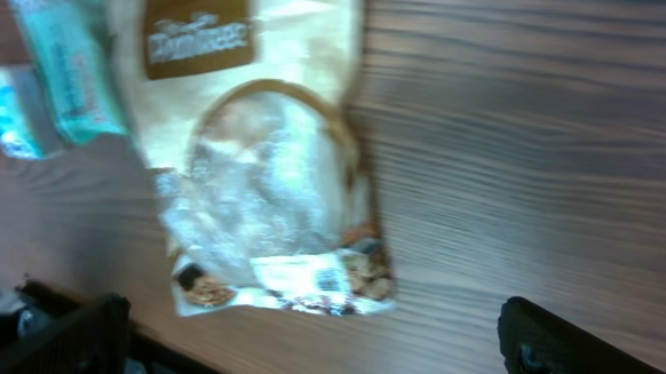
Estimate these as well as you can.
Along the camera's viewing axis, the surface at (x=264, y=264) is 21.0 centimeters out.
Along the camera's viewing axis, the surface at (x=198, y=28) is 16.6 centimeters out.
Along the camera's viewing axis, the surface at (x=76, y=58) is 22.2 centimeters out.
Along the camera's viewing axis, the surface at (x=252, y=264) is 21.2 centimeters out.
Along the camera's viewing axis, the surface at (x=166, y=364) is 39.2 centimeters out.
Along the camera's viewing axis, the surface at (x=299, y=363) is 31.1 centimeters out.
